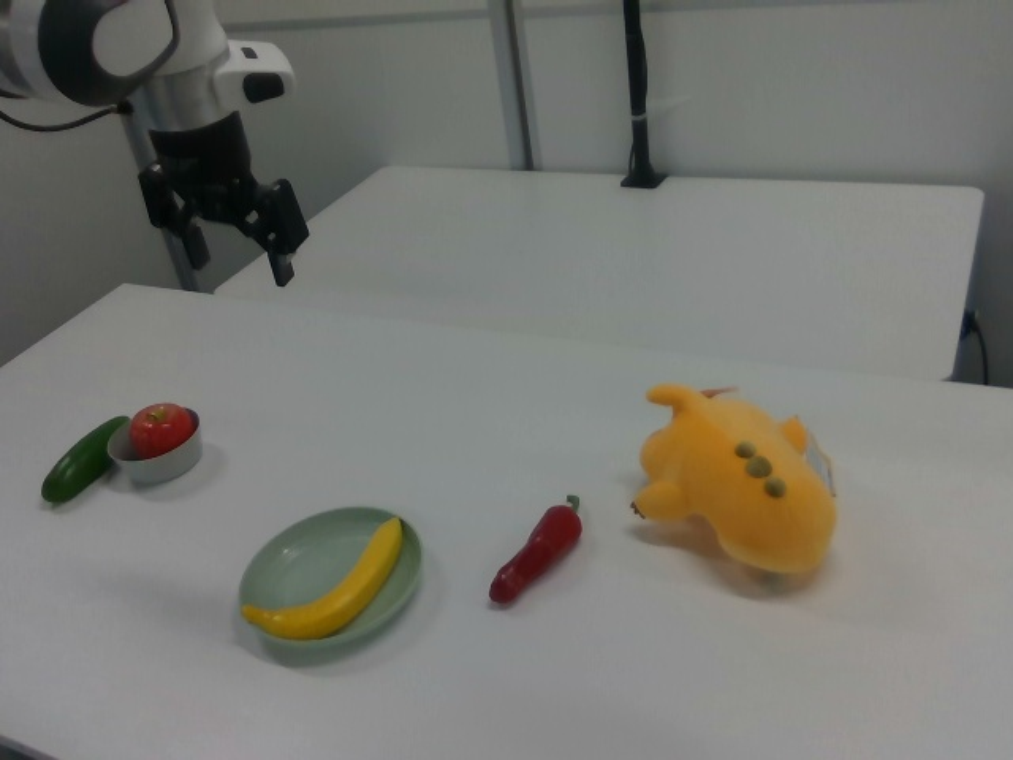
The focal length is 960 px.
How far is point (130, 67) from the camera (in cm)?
66.0
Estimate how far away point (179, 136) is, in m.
0.780
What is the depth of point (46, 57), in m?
0.625
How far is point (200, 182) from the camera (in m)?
0.800
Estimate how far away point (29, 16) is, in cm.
61.8
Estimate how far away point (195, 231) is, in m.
0.900
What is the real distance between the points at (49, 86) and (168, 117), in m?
0.117
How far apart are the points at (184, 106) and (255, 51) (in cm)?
8.4
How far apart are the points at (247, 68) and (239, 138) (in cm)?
6.5
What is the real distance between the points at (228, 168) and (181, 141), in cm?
4.5
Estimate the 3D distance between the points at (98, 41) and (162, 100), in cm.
10.8
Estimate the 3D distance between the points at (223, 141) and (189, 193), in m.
0.082
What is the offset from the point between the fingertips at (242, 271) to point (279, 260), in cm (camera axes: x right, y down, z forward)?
4.4, -0.6, -3.9
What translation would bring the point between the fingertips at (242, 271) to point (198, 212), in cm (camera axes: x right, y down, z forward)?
-2.6, -4.7, -5.0
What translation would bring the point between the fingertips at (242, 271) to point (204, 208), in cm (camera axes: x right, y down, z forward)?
-1.8, -5.0, -5.7
